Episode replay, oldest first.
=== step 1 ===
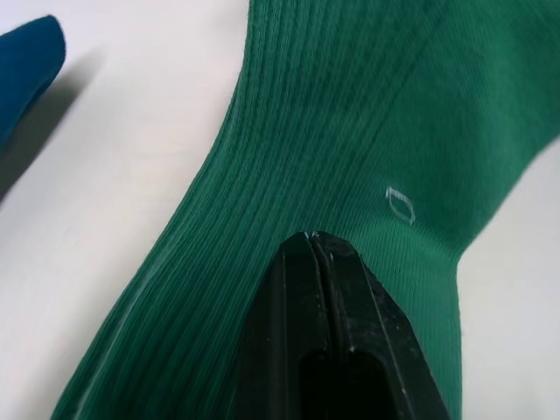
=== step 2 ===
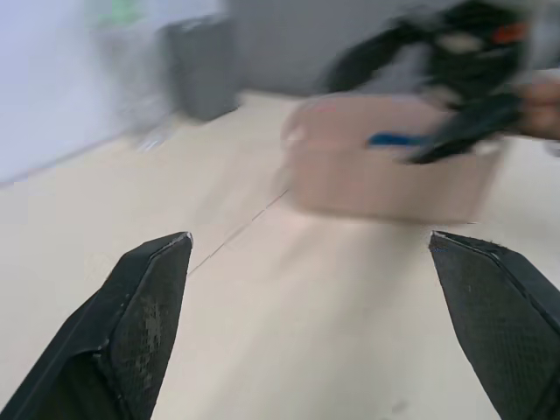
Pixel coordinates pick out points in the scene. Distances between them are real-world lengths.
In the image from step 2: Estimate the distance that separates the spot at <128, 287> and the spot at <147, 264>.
7 mm
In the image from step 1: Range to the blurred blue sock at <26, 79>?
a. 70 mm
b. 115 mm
b. 115 mm
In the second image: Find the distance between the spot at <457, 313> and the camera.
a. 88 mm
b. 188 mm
a. 88 mm
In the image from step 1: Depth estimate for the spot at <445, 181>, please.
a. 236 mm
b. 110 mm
b. 110 mm
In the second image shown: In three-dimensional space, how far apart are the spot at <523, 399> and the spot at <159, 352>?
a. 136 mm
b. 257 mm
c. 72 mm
c. 72 mm
